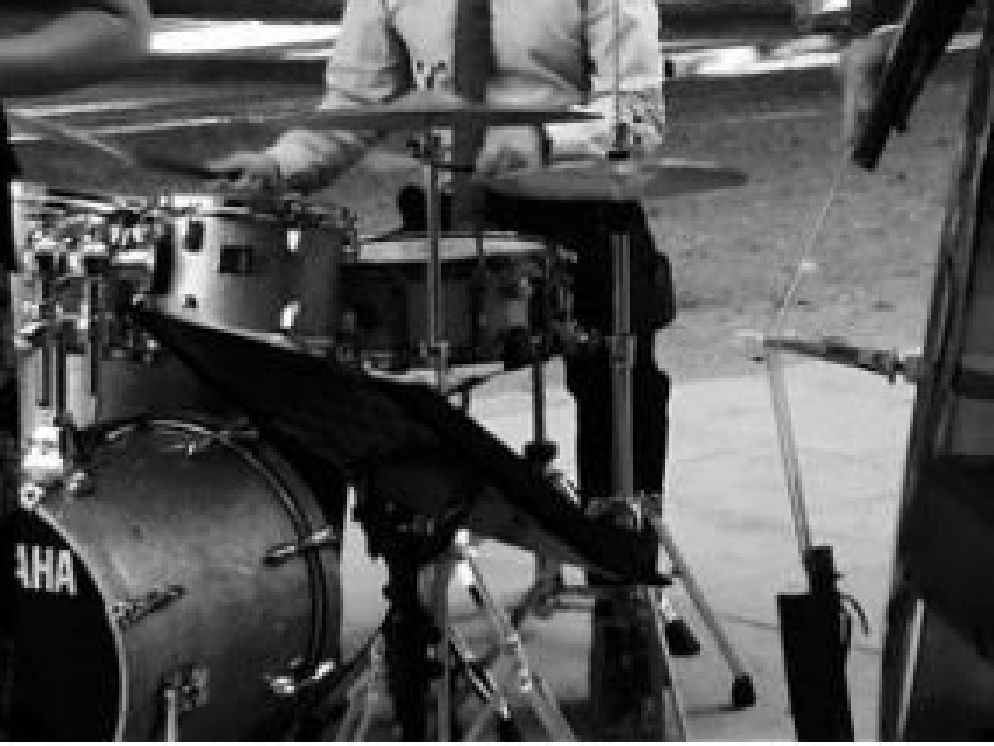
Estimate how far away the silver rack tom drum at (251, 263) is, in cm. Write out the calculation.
Opposite edges: (153, 249), (340, 279)
Actual size ~ 29.2 cm
Size in the image = sqrt((340 - 153)**2 + (279 - 249)**2) = 189 px
Focal length ~ 3030 px
Depth = focal length * actual size / size in the image = 3030 * 29.2 / 189 = 468.1 cm
